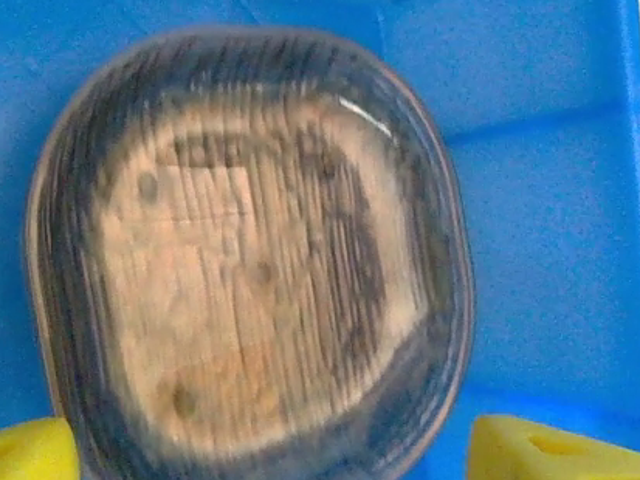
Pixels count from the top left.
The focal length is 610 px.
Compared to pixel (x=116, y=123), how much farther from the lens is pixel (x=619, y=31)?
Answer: roughly 2.8 centimeters
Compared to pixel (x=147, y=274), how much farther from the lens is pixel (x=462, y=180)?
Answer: roughly 5.9 centimeters
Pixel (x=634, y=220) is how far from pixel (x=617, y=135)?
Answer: roughly 2.6 centimeters
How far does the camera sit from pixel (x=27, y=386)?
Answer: roughly 16.5 centimeters
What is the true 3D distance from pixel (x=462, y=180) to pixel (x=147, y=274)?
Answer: roughly 12.1 centimeters
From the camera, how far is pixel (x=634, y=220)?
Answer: roughly 18.8 centimeters
